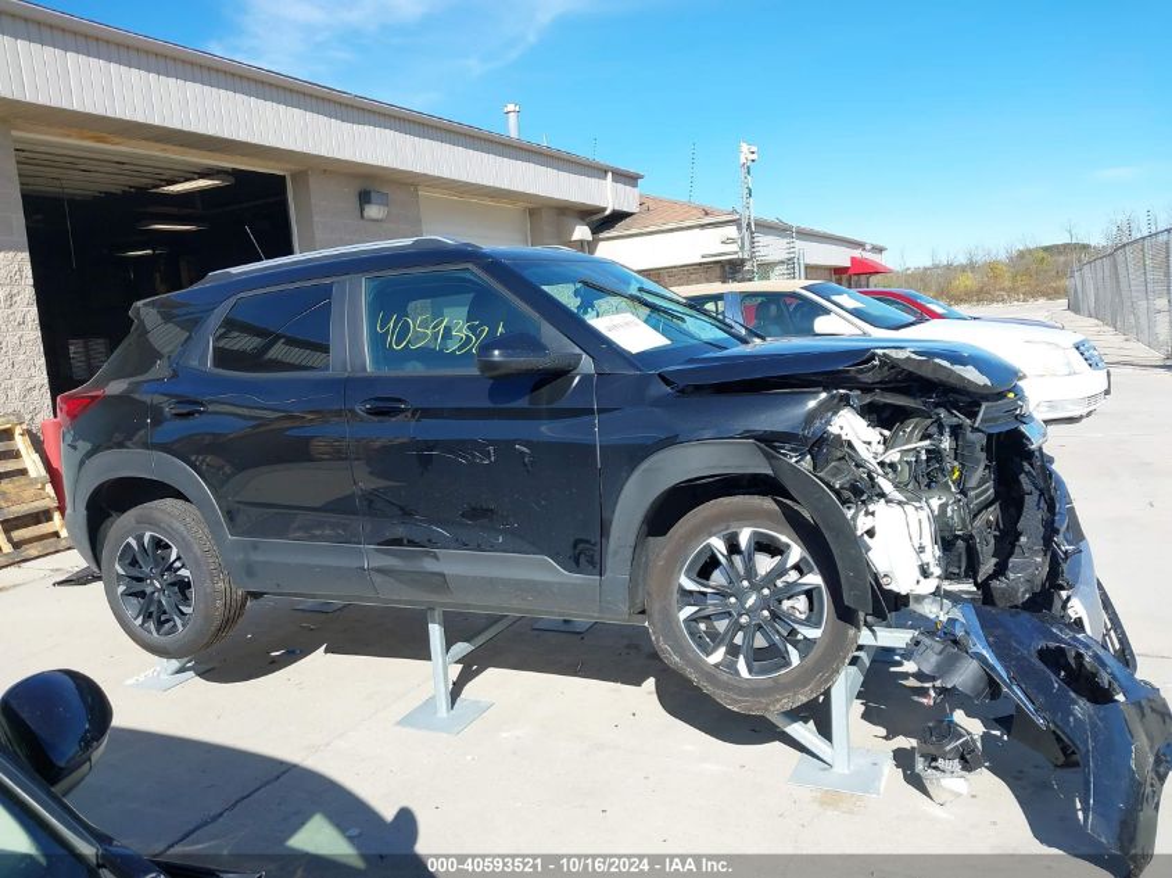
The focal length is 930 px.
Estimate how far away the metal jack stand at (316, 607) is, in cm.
617.6
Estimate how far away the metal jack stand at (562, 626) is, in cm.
545.3
